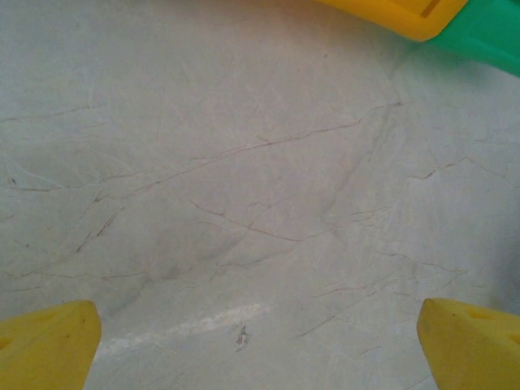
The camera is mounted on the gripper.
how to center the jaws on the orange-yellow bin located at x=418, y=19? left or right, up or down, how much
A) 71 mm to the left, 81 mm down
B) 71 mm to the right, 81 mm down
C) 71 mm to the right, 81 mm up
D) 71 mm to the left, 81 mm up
C
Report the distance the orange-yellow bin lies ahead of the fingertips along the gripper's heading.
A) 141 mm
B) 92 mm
B
